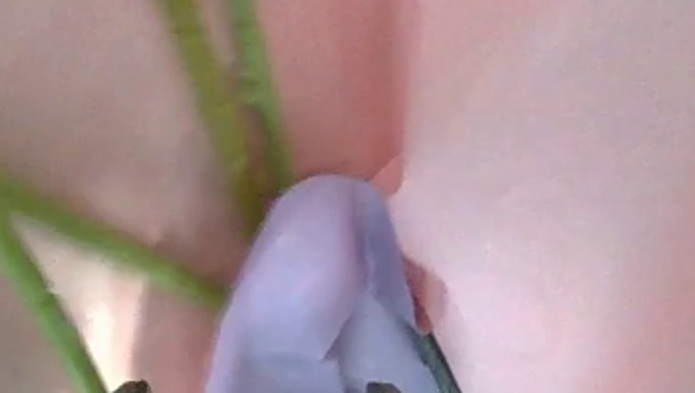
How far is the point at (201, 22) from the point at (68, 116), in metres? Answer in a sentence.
The real-world distance between the point at (201, 22) and the point at (68, 116) is approximately 0.028 metres.
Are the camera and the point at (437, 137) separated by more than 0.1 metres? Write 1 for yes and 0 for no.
1
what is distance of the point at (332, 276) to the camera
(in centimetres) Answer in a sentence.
From the viewpoint of this photo, the point at (332, 276) is 17.8 centimetres away.
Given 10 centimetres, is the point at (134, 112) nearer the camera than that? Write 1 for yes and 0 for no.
0
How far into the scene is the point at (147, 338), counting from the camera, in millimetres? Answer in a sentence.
Measured from the camera, the point at (147, 338) is 156 millimetres away.
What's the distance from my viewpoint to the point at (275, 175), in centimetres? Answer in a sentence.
The point at (275, 175) is at a depth of 16.9 centimetres.
